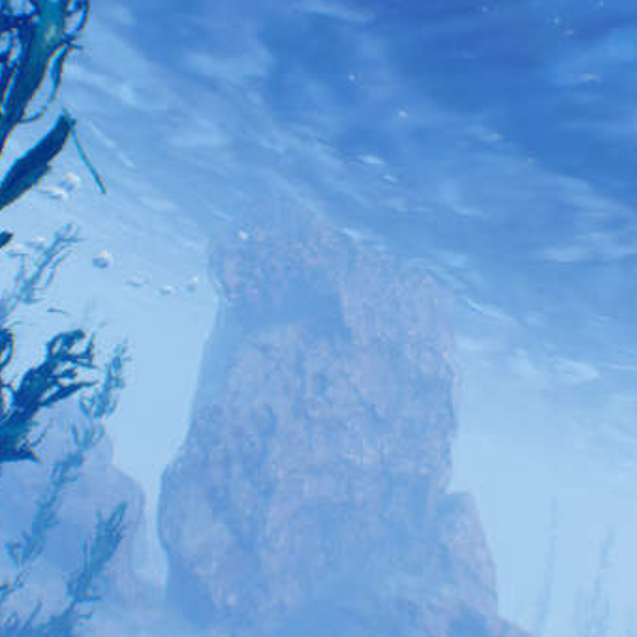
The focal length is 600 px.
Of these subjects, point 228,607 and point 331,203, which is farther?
point 331,203

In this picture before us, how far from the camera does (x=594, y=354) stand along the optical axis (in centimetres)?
2379

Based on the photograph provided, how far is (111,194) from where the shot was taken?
28702 millimetres

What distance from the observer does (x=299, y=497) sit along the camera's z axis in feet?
60.1

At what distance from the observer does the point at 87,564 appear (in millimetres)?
11017

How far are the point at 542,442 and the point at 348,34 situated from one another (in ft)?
136

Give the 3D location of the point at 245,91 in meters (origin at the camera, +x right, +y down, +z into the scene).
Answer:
(-1.90, -6.01, 15.29)

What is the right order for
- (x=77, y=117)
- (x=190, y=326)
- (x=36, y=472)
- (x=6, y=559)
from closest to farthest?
(x=6, y=559)
(x=36, y=472)
(x=77, y=117)
(x=190, y=326)

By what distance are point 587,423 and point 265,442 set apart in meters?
24.6

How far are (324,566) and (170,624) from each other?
16.2ft

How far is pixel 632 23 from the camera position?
349 inches

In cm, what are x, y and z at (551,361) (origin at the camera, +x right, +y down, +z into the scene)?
(1051, 180, 2685)

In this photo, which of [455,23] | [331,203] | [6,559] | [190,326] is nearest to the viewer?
[455,23]

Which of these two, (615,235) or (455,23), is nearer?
(455,23)

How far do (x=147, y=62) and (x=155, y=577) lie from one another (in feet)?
50.7

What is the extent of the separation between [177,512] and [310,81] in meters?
11.9

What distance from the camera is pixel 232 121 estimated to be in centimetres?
1713

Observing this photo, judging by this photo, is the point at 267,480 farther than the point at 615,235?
Yes

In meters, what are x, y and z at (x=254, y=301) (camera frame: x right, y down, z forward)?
(-2.15, -0.70, 20.84)

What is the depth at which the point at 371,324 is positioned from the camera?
67.4ft

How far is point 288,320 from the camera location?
806 inches

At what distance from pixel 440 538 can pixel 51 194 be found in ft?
50.8

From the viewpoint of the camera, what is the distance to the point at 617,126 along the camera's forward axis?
36.7ft
